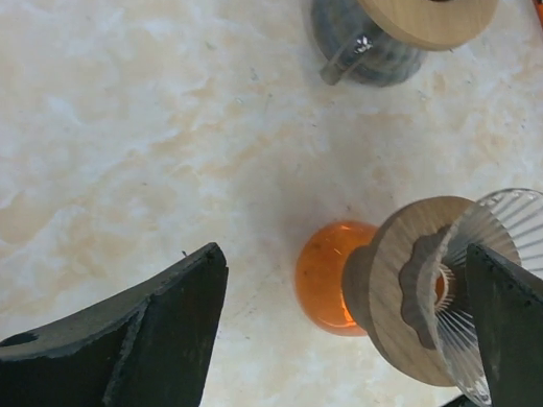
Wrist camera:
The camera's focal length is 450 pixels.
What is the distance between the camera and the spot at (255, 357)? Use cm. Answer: Estimated at 34.0 cm.
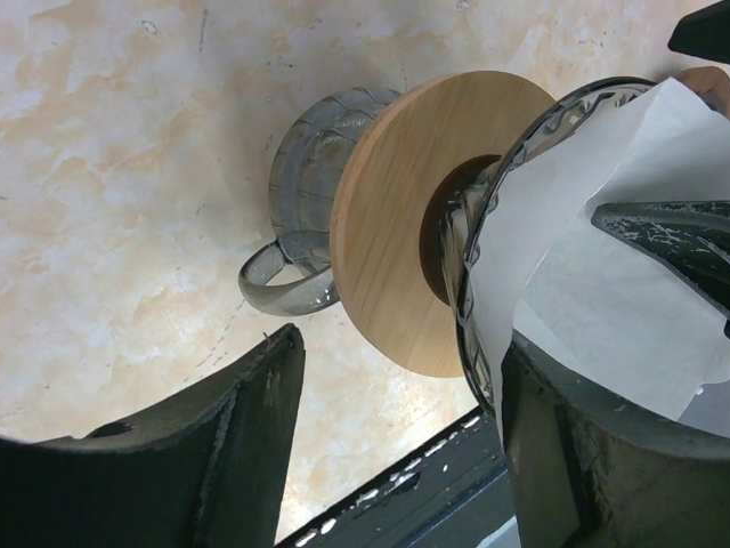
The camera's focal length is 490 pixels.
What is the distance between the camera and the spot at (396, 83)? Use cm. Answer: Estimated at 27.3 cm.
